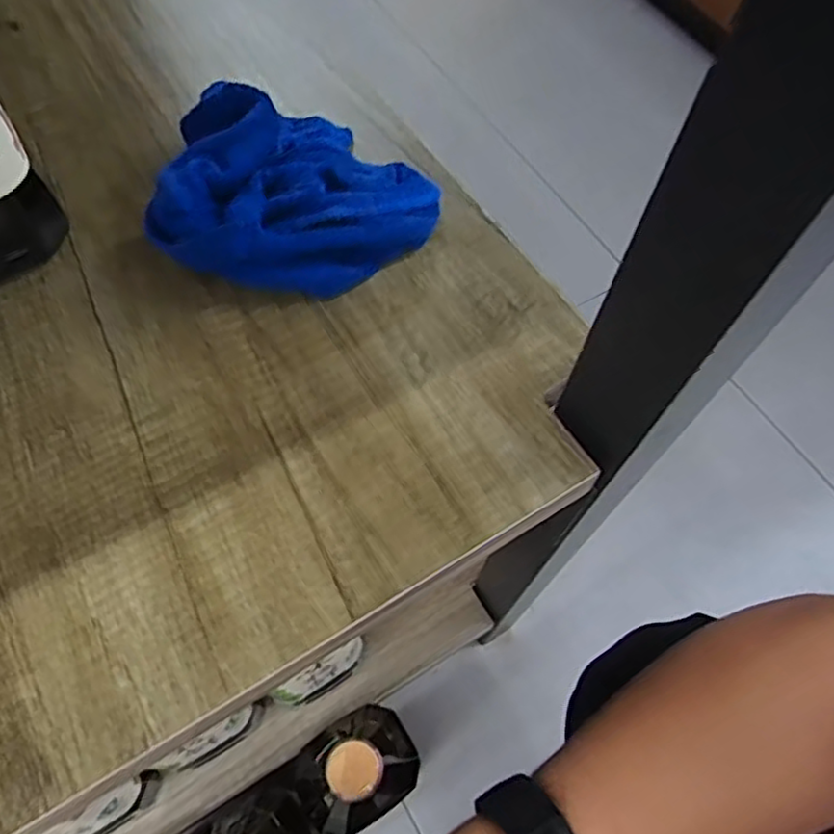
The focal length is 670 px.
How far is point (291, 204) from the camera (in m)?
0.283
